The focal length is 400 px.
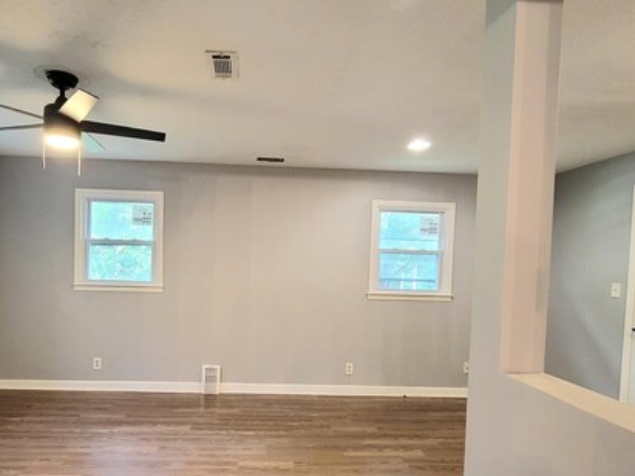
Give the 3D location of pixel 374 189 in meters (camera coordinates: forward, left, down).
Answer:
(4.56, -0.59, -0.51)

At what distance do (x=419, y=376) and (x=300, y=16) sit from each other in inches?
154

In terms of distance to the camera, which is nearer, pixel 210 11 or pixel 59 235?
pixel 210 11

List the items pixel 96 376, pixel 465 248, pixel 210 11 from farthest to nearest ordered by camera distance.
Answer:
pixel 465 248
pixel 96 376
pixel 210 11

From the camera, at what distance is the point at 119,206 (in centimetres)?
408

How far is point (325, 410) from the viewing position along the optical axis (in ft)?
12.7

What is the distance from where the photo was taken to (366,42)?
190cm

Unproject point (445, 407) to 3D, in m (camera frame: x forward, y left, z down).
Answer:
(4.19, -1.30, 1.77)

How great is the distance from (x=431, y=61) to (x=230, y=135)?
1.70 meters

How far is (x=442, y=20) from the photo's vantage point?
1.76m

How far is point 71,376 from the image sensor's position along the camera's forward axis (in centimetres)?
384

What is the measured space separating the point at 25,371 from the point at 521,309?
4.63 meters

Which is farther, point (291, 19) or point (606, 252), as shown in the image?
point (606, 252)

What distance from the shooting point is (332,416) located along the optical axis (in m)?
3.71

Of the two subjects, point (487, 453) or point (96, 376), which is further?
point (96, 376)

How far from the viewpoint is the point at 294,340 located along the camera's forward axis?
430 centimetres

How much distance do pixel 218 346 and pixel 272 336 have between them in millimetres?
598

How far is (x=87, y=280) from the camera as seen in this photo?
13.0ft

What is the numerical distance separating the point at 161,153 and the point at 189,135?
2.41 ft

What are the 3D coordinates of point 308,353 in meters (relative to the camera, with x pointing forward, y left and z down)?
(4.32, 0.13, 1.28)

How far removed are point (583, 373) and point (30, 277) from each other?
18.9ft

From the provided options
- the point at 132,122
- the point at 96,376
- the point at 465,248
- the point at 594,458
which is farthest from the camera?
the point at 465,248

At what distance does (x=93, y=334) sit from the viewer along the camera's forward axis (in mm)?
3915
